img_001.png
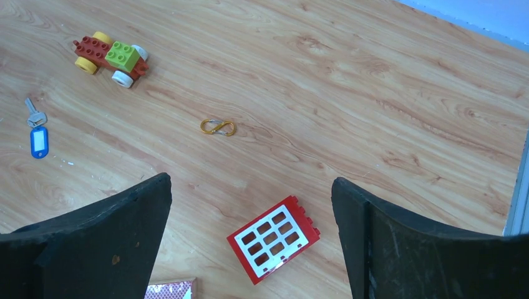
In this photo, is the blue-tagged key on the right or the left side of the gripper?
left
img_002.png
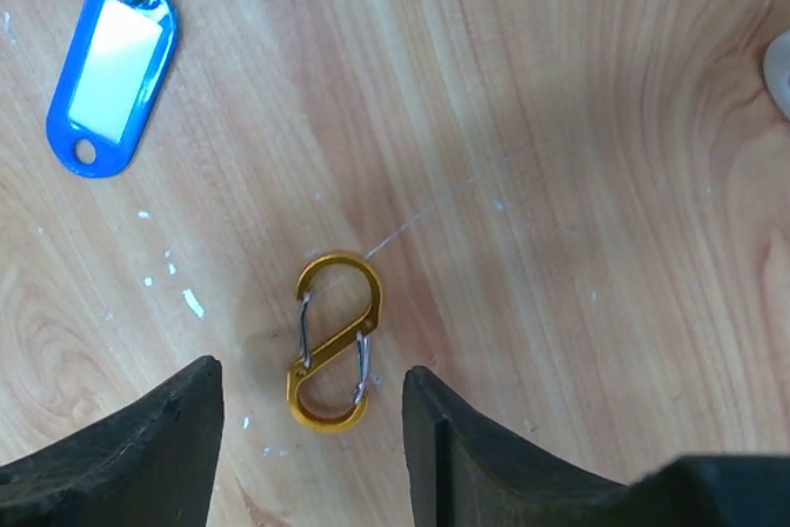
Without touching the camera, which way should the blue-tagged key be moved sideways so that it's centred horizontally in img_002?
right
